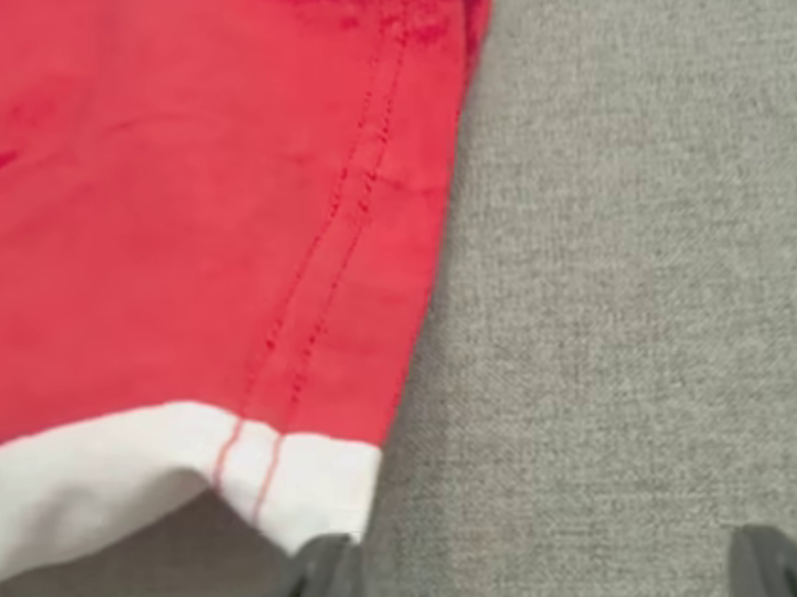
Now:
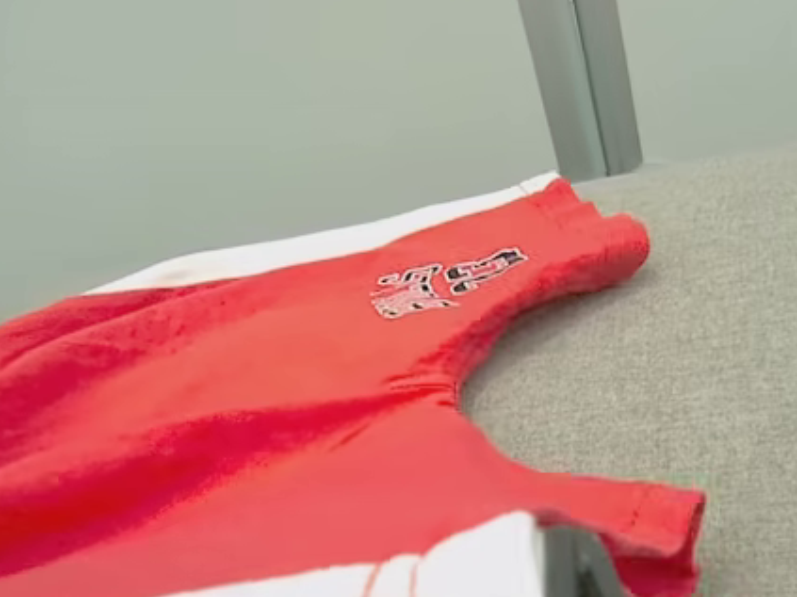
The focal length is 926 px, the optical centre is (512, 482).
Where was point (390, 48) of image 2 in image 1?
out of view
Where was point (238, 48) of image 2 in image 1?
out of view
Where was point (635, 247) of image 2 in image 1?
out of view
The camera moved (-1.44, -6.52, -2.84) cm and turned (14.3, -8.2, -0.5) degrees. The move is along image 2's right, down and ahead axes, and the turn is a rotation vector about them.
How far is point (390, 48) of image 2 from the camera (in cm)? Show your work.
Same point in image 1: out of view, so can't triangulate
Depth ≈ 68.9 cm
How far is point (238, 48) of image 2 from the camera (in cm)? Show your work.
Same point in image 1: out of view, so can't triangulate
Depth ≈ 70.6 cm
